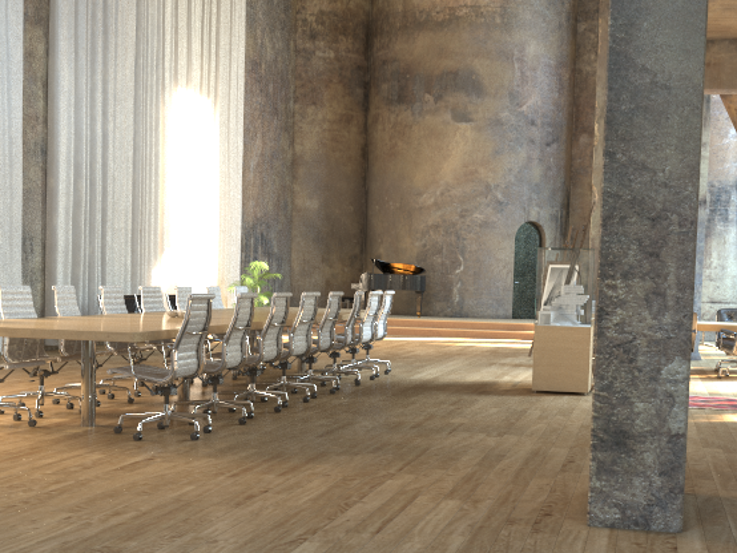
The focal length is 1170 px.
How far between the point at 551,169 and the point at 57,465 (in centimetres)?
2190

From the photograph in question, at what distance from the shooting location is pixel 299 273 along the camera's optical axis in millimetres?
28233

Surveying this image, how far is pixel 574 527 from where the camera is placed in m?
5.49

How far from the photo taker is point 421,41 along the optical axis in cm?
2742

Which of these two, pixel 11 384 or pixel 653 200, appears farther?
pixel 11 384

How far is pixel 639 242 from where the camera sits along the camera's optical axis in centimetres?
548

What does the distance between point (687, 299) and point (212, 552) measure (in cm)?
245

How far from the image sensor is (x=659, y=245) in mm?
5461

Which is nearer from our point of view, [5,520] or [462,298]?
[5,520]

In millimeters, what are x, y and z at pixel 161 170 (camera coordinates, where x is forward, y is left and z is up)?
(20290, 3531, 1788)

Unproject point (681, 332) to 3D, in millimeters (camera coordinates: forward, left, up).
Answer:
(5429, -1465, -265)

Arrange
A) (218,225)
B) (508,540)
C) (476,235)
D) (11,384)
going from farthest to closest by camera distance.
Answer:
(476,235)
(218,225)
(11,384)
(508,540)

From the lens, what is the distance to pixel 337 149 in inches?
1128

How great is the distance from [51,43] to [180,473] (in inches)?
454

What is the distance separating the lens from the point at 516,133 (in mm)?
27093

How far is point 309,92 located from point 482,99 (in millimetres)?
4220

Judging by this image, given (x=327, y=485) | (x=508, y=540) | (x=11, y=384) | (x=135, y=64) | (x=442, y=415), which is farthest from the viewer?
(x=135, y=64)

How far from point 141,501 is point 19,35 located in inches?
448

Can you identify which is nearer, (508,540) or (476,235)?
(508,540)

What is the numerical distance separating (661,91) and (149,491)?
328cm

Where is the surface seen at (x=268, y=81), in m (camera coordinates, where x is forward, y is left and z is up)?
(26.25, 2.20, 4.26)

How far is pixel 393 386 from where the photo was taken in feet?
41.7

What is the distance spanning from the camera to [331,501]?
5.98m
